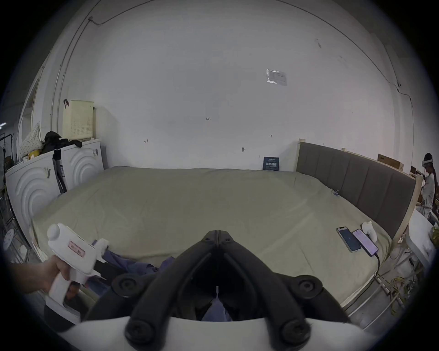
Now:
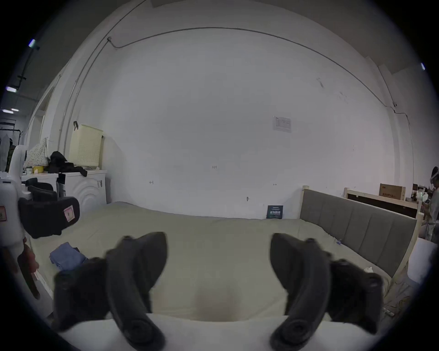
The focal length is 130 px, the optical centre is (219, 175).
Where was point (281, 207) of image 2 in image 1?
[277, 159]
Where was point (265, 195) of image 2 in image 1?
[260, 146]
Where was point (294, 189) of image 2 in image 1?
[290, 142]
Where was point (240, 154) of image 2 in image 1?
[234, 105]
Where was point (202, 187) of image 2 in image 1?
[197, 139]
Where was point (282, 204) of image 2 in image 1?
[278, 156]
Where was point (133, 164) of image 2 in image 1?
[127, 126]
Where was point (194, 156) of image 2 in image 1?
[187, 109]
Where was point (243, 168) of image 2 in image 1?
[238, 119]
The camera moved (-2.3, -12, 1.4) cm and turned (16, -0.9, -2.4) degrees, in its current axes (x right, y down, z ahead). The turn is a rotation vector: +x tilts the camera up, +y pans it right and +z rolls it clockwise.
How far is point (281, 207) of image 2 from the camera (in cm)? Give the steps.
Match in image 1: (277, 159)
Lens distortion: too large to triangulate
Depth by eye ≈ 122.2 cm
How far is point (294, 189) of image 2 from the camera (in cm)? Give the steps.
Match in image 1: (290, 142)
Lens distortion: too large to triangulate
Depth by eye ≈ 121.4 cm
